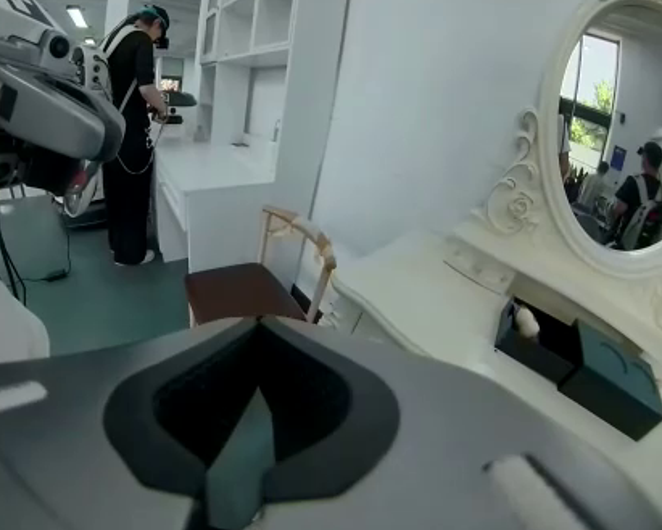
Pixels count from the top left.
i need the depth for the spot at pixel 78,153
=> 9.6 centimeters
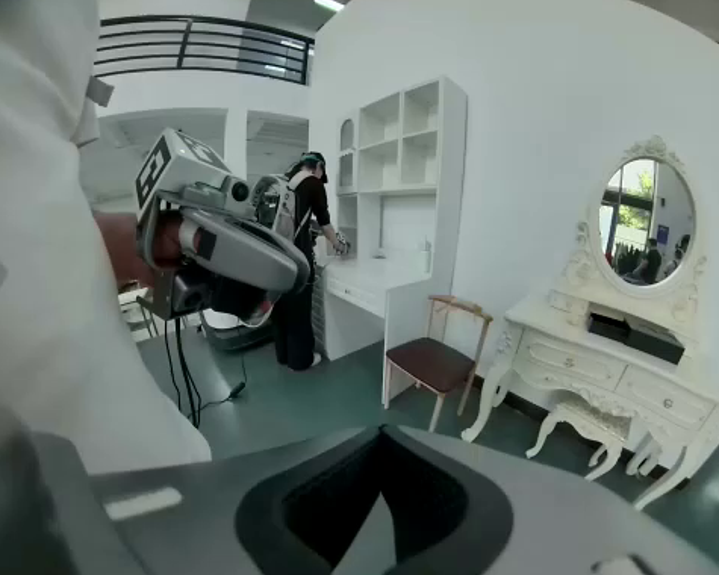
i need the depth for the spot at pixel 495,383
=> 90.6 centimeters
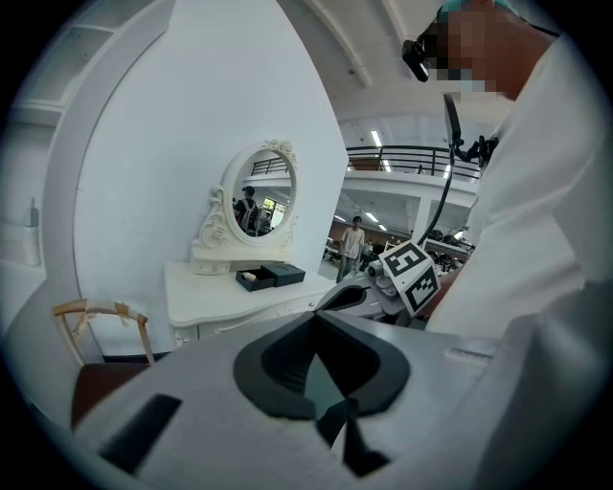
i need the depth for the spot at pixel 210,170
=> 61.2 centimeters
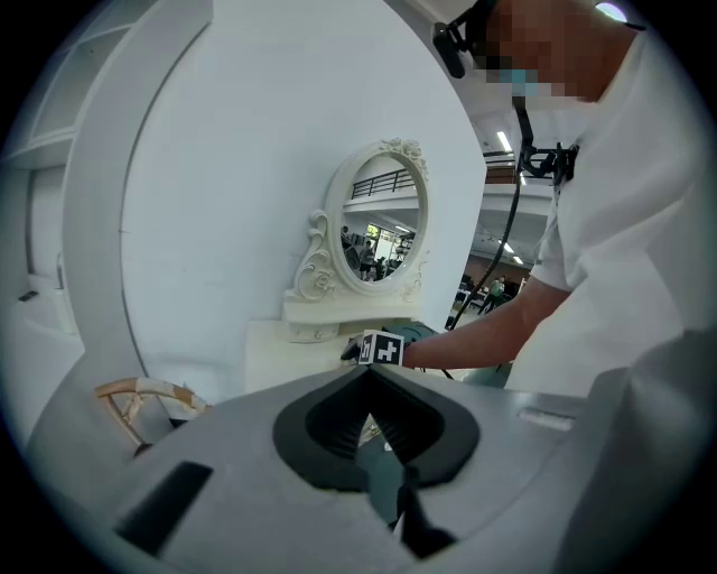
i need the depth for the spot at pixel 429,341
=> 34.1 centimeters
